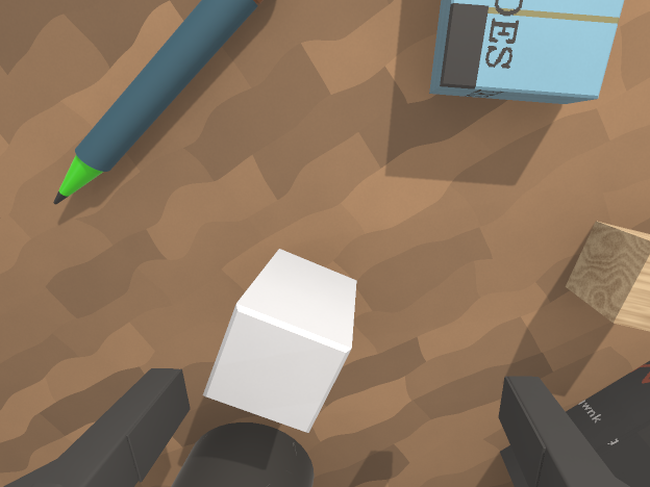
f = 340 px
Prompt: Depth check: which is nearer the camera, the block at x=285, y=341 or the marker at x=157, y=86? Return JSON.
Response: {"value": "block"}

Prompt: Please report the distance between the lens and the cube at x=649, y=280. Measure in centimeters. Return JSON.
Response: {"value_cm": 10.3}

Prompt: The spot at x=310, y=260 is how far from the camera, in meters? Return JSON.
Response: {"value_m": 0.148}

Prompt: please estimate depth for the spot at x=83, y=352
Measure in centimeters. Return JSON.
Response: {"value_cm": 17.7}

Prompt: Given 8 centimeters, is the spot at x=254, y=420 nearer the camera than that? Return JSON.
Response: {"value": false}

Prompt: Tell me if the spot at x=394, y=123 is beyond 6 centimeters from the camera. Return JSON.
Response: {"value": true}

